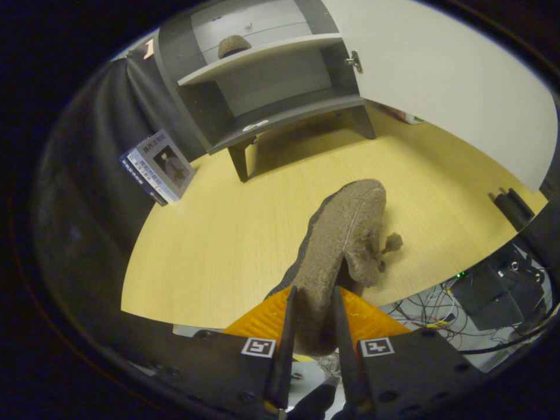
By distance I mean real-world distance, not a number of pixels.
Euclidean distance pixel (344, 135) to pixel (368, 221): 358 mm.
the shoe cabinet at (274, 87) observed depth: 479 mm.
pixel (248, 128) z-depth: 348 mm.
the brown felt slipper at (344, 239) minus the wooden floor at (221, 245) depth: -192 mm.
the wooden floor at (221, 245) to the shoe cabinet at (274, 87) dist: 528 mm.
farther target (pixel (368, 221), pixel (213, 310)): Pixel (213, 310).
